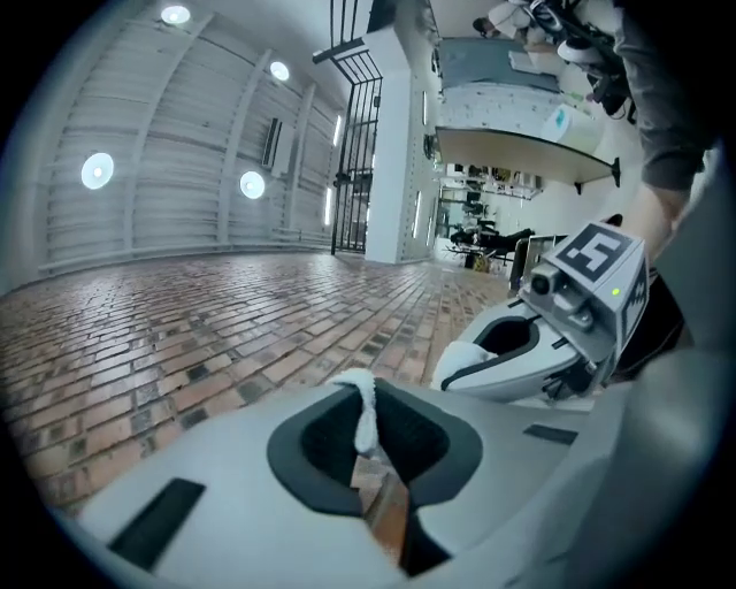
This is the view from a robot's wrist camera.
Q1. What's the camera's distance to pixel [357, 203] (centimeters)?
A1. Around 370.3 centimeters

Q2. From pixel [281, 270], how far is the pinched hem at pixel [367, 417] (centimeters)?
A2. Around 150.9 centimeters

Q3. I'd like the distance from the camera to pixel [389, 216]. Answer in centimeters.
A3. Around 305.6 centimeters

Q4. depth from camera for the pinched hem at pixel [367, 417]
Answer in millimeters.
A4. Around 96 millimeters

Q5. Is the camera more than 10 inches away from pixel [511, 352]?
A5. No

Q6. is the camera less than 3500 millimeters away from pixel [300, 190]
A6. No

